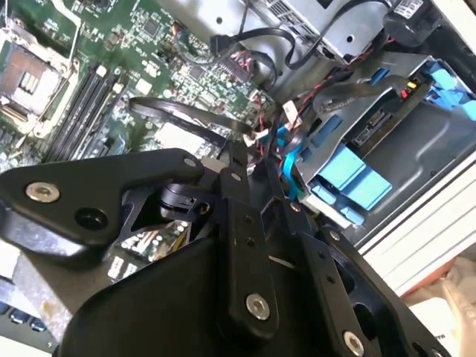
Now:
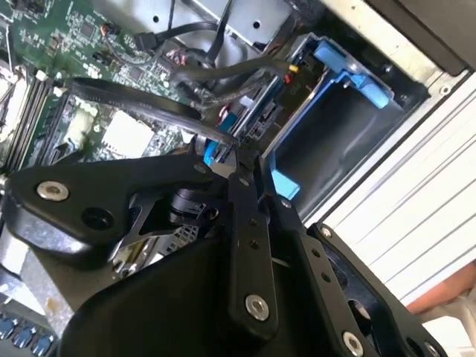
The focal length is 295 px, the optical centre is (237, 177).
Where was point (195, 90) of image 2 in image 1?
[254, 91]
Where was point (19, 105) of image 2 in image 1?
[67, 100]
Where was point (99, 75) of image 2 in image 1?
[157, 72]
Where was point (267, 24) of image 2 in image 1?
[359, 38]
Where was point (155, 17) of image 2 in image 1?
[219, 18]
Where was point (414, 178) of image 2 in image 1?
hidden
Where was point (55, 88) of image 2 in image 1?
[115, 85]
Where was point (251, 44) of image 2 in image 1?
[341, 56]
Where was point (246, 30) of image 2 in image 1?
[340, 44]
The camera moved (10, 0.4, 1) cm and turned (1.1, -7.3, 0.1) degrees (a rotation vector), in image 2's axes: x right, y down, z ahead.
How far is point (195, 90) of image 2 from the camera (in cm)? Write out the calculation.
Same point in image 1: (254, 91)
Lens distortion: small
Without the rotation = (254, 91) rotated by (-1.1, 7.3, -0.1) degrees = (292, 96)
Disparity in x = 292 - 195 = 97 px
Pixels from centre = 292 - 237 = 55 px
Depth = (focal length · move right - pixels from centre · move ahead) / disparity = (295 · 10 - 55 · 1) / 97 = (2950 - 55) / 97 = 2895 / 97 = 29.8 cm
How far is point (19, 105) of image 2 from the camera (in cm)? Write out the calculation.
Same point in image 1: (67, 100)
Lens distortion: small
Without the rotation = (67, 100) rotated by (-1.1, 7.3, -0.1) degrees = (114, 111)
Disparity in x = 114 - 19 = 95 px
Pixels from centre = 114 - 237 = -123 px
Depth = (focal length · move right - pixels from centre · move ahead) / disparity = (295 · 10 - (-123) · 1) / 95 = (2950 - (-123)) / 95 = 3073 / 95 = 32.3 cm
